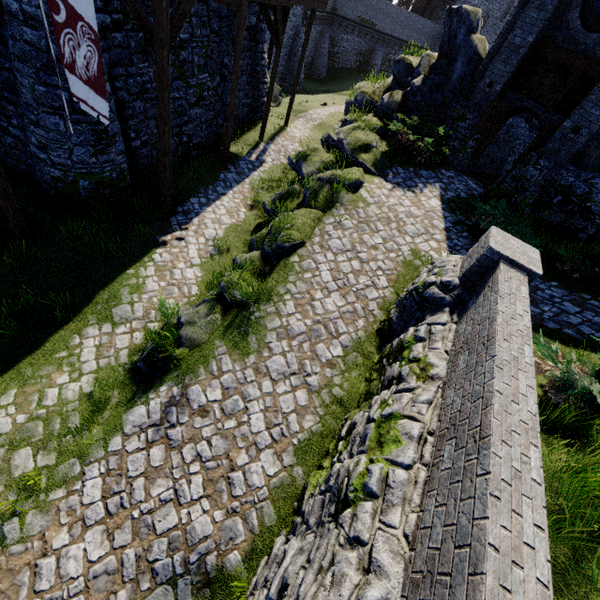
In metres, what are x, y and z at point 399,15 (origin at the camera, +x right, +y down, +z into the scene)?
(12.10, -34.47, 36.34)

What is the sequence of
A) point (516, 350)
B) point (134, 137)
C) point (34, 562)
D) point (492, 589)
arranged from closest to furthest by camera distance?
point (492, 589) → point (516, 350) → point (34, 562) → point (134, 137)

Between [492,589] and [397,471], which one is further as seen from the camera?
[397,471]

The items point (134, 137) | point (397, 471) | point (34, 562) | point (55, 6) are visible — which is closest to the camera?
point (397, 471)

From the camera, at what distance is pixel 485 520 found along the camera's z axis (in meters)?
2.34

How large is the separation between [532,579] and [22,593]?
622cm

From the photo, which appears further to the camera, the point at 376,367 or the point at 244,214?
the point at 244,214

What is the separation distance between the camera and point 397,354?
18.5ft

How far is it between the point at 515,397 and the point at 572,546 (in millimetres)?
1408

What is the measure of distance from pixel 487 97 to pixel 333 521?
1517 cm

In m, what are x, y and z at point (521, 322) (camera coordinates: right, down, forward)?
(3.12, 0.32, 4.22)

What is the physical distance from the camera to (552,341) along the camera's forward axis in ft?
19.8

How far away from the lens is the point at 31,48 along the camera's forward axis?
695 centimetres

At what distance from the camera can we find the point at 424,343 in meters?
5.28

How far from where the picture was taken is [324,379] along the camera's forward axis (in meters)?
6.53

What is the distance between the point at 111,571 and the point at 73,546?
69 centimetres

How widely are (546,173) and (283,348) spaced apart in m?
11.1

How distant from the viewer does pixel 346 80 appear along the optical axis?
36062 millimetres

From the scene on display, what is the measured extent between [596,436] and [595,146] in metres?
10.6

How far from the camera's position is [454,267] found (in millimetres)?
6203

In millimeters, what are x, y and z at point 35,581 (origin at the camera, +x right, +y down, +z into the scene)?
(-3745, 3984, 4242)

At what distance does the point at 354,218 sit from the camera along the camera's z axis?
30.9 feet
